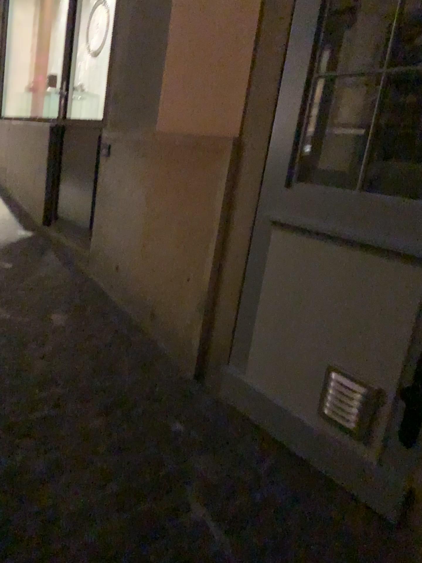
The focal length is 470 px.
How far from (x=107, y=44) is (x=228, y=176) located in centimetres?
167

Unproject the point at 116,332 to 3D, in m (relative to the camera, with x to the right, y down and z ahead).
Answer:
(-0.50, 0.30, 2.48)

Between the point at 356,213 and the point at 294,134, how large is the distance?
1.43 ft

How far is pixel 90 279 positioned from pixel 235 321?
141cm

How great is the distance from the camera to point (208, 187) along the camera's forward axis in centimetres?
207

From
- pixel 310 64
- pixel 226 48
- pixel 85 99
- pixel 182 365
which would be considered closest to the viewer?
pixel 310 64

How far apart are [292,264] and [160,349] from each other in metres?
0.97

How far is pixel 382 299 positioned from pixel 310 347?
34 centimetres

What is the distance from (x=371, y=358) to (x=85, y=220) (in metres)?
2.38

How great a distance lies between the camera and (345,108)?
1.65 m

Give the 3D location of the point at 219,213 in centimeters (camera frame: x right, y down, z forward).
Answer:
(4, -27, 202)

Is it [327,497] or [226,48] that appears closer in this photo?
[327,497]

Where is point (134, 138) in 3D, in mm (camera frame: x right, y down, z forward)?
(-429, -770, 2633)

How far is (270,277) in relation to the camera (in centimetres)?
182

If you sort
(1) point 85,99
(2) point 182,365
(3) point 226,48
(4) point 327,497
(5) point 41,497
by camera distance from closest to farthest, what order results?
(5) point 41,497 → (4) point 327,497 → (3) point 226,48 → (2) point 182,365 → (1) point 85,99

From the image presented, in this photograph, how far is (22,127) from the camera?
13.5ft

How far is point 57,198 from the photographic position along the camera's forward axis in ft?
12.2

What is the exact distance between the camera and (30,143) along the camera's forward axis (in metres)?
4.03

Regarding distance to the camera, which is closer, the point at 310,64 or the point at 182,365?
the point at 310,64

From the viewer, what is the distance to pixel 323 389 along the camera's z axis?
1.62m

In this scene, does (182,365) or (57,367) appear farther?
(182,365)

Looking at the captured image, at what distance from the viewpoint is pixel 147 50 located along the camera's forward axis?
2.55 meters

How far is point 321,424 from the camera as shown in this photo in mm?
1634
